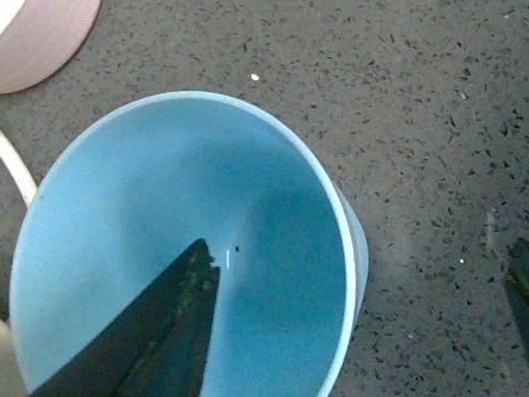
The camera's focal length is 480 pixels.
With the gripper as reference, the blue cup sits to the left.
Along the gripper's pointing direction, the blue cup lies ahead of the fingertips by 4.0 cm.
